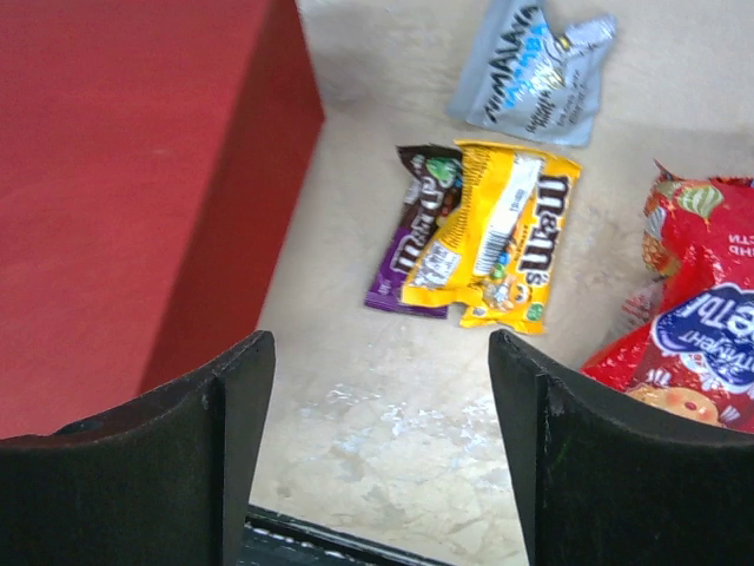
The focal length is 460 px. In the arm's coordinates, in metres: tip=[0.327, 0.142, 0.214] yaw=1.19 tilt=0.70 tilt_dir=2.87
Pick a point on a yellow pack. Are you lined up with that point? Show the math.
Yellow pack: at (502, 236)
Where the gripper would land, going straight down: (407, 261)
Error right in the image ≈ 0.063 m
Error up in the image ≈ 0.019 m
Image right, in the arm's axes = (cos(yaw), sin(yaw)) = (cos(1.19), sin(1.19)) = (0.372, 0.928)
Image up, in the arm's axes = (-sin(yaw), cos(yaw)) = (-0.928, 0.372)
Move = error right · image right + error up · image up = 0.063 · (0.372, 0.928) + 0.019 · (-0.928, 0.372) = (0.006, 0.066) m
New position = tip + move = (0.327, 0.142) + (0.006, 0.066) = (0.333, 0.208) m
Distance to move = √(0.006² + 0.066²) = 0.066 m
Lined up (within 0.02 m)? 0.066 ≥ 0.02, so no
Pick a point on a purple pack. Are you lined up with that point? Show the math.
Purple pack: at (407, 231)
Where the gripper would land, going straight down: (407, 261)
Error right in the image ≈ -0.001 m
Error up in the image ≈ 0.020 m
Image right, in the arm's axes = (cos(yaw), sin(yaw)) = (cos(1.19), sin(1.19)) = (0.372, 0.928)
Image up, in the arm's axes = (-sin(yaw), cos(yaw)) = (-0.928, 0.372)
Move = error right · image right + error up · image up = -0.001 · (0.372, 0.928) + 0.020 · (-0.928, 0.372) = (-0.019, 0.007) m
New position = tip + move = (0.327, 0.142) + (-0.019, 0.007) = (0.308, 0.149) m
Distance to move = √((-0.019)² + 0.007²) = 0.02025 m
Lined up (within 0.02 m)? 0.02025 ≥ 0.02, so no
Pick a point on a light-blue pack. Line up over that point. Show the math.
Light-blue pack: at (530, 73)
Where the gripper would land, going straight down: (407, 261)
Error right in the image ≈ 0.080 m
Error up in the image ≈ 0.125 m
Image right, in the arm's axes = (cos(yaw), sin(yaw)) = (cos(1.19), sin(1.19)) = (0.372, 0.928)
Image up, in the arm's axes = (-sin(yaw), cos(yaw)) = (-0.928, 0.372)
Move = error right · image right + error up · image up = 0.080 · (0.372, 0.928) + 0.125 · (-0.928, 0.372) = (-0.086, 0.121) m
New position = tip + move = (0.327, 0.142) + (-0.086, 0.121) = (0.241, 0.263) m
Distance to move = √((-0.086)² + 0.121²) = 0.148 m
Already lined up (within 0.02 m)? 0.148 ≥ 0.02, so no
